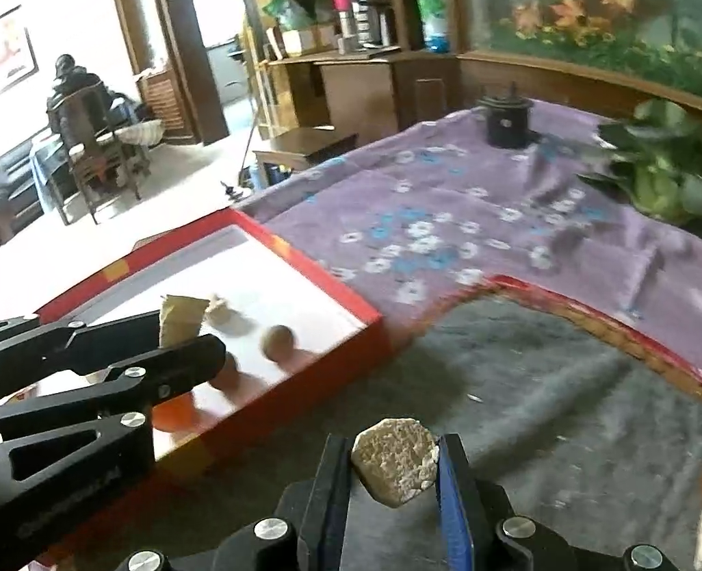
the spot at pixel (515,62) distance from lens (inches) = 46.9
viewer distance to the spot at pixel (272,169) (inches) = 69.0
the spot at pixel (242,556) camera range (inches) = 2.6
